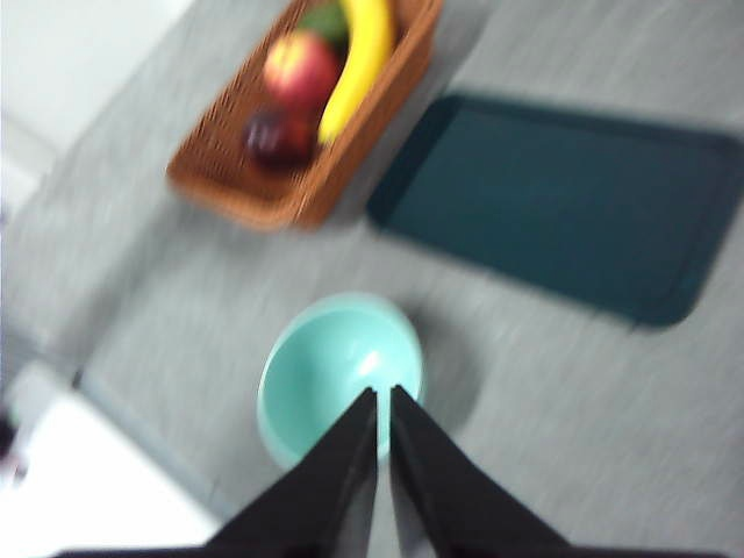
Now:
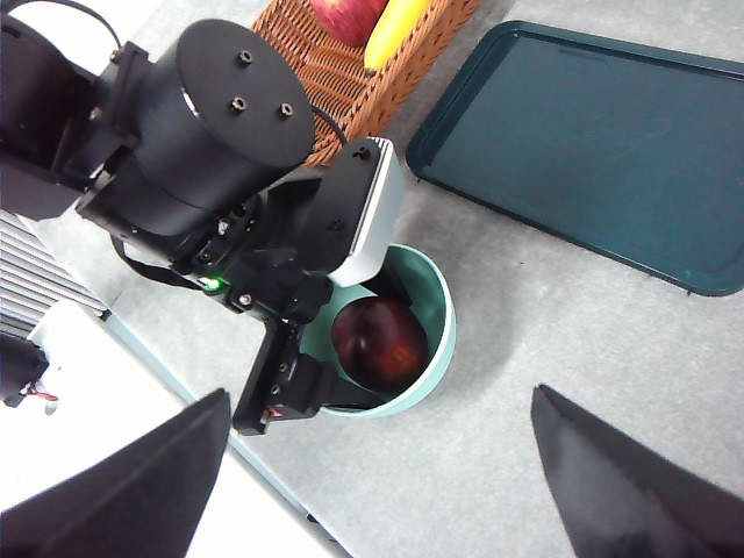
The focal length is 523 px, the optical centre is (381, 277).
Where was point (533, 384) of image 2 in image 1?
[497, 421]
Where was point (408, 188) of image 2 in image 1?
[370, 241]
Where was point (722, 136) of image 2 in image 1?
[650, 182]
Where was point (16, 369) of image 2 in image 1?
out of view
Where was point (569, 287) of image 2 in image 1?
[524, 327]
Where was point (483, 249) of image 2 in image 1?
[443, 295]
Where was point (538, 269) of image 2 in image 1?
[496, 311]
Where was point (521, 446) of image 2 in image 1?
hidden
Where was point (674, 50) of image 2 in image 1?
[603, 107]
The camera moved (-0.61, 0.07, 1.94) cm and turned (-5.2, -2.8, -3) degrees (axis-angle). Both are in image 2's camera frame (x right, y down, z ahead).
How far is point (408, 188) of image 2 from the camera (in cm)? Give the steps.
Same point in image 1: (370, 241)
Lens distortion: small
Corrected for the turn = (370, 241) rotated by (5.2, 2.8, 3) degrees = (399, 193)
Parallax in x = 399 - 408 = -9 px, too small to triangulate
Depth ≈ 43.6 cm
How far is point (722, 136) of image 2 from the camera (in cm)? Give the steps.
Same point in image 1: (650, 182)
Lens distortion: small
Corrected for the turn = (650, 182) rotated by (5.2, 2.8, 3) degrees = (695, 144)
Parallax in x = 695 - 722 = -27 px
Pixels from centre = 695 - 381 = 314 px
Depth = (focal length · move right - pixels from centre · move ahead) / parallax = (523 · (-0.61) - 314 · 1.94) / (-27) = (-319.03 - 609.16) / (-27) = -928.19 / (-27) = 34.4 cm
